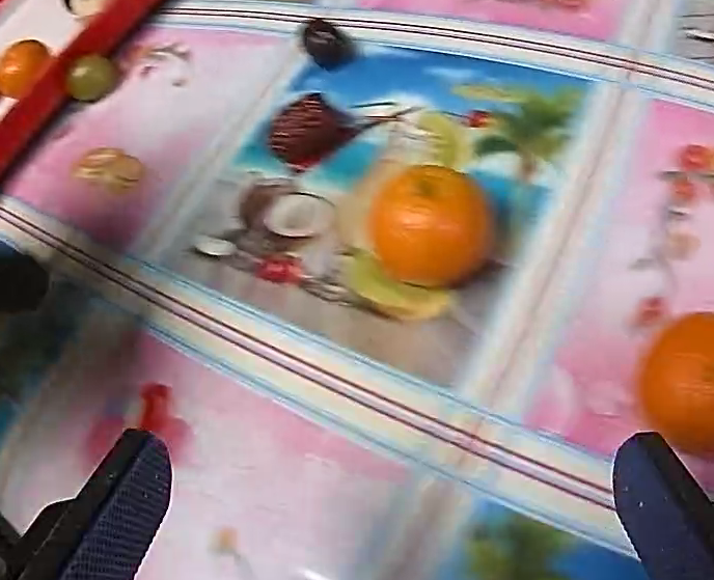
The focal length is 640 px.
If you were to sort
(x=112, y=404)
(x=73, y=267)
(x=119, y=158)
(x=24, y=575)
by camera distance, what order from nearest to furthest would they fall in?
(x=24, y=575), (x=112, y=404), (x=73, y=267), (x=119, y=158)

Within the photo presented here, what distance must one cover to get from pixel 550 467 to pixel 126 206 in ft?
0.655

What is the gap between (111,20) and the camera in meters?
0.313

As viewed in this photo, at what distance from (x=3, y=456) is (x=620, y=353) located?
224mm

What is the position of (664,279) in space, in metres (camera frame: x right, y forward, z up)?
(0.091, 0.175, 0.003)

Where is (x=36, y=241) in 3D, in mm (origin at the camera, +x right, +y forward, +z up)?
(-150, 272, 21)

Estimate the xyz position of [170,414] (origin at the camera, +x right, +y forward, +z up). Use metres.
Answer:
(-0.062, 0.204, -0.042)

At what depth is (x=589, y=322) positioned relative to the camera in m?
0.177

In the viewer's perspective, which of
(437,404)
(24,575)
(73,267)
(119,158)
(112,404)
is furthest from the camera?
(119,158)

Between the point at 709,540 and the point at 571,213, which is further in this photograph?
the point at 571,213

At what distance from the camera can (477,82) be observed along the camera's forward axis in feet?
0.766

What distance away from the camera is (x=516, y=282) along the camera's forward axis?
0.624ft

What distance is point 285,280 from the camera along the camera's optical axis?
0.711 feet

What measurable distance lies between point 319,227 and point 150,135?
0.371 feet

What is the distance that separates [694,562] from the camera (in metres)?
0.077

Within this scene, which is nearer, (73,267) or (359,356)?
(359,356)

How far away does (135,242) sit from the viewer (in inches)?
9.80

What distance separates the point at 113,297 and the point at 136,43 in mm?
174

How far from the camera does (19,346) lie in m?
0.242

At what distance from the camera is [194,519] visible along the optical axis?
0.601 feet

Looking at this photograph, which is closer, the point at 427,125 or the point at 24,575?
the point at 24,575

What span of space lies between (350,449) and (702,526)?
0.375 feet

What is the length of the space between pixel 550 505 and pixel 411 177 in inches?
3.93
